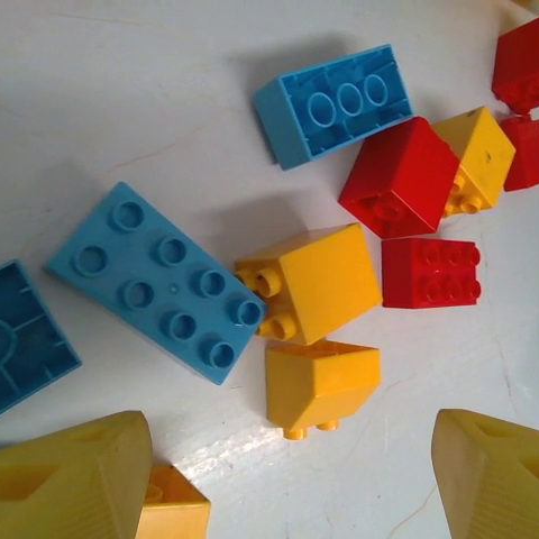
**Question:** Straight-line distance, gripper fingertips to the yellow lego at pixel (322, 383)?
**Answer:** About 5.7cm from the yellow lego at pixel (322, 383).

**Question:** left or right for the big blue lego at pixel (154, 281)
**Answer:** The big blue lego at pixel (154, 281)? left.

**Question:** Find the distance between the big blue lego at pixel (154, 281) and the camera.
**Answer:** Looks like 13.0cm.

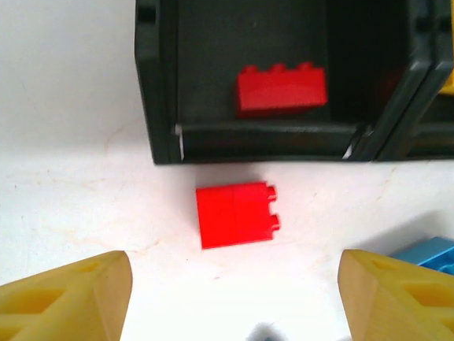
**Question:** Straight-line distance, gripper fingertips to the black bin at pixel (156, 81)?
**Answer:** About 7.6cm from the black bin.

**Question:** Find the distance between the red brick and the camera.
**Answer:** Looks like 16.1cm.

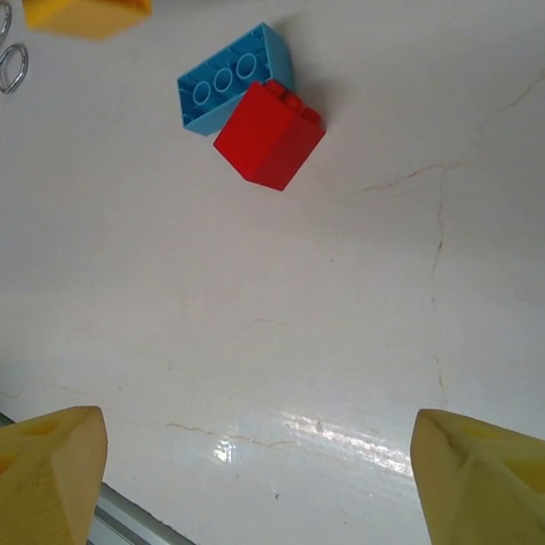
**Question:** Straight-line distance, gripper fingertips to the red lego?
**Answer:** About 15.1cm from the red lego.

